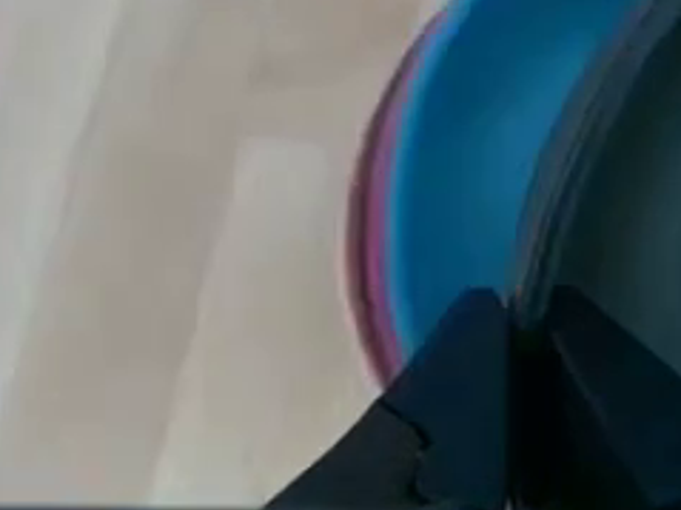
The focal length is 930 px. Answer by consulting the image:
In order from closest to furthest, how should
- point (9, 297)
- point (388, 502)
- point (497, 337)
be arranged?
1. point (388, 502)
2. point (497, 337)
3. point (9, 297)

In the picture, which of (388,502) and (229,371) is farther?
(229,371)

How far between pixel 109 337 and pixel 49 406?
27 millimetres

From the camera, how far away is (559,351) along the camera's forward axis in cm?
8.4

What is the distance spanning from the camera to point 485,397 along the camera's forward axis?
0.246ft

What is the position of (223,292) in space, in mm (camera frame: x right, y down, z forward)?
(-36, 11, 303)

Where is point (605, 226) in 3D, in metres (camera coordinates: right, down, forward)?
(0.036, -0.004, 0.123)

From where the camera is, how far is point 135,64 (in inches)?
11.91

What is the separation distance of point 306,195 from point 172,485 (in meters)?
0.10

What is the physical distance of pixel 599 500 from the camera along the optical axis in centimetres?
7.2

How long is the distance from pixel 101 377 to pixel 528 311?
0.745ft

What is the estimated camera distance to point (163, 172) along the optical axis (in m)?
0.30

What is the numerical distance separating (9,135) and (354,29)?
115 millimetres

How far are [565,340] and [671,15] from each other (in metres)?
0.04

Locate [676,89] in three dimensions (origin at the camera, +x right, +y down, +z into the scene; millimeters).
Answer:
(45, -22, 119)

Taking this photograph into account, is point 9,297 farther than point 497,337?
Yes

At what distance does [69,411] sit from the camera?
11.75 inches

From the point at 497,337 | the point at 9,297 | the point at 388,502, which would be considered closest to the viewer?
the point at 388,502

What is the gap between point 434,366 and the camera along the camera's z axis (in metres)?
0.08

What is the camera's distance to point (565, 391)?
0.08 metres

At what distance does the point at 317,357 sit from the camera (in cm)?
30.6

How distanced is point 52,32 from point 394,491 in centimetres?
27.1
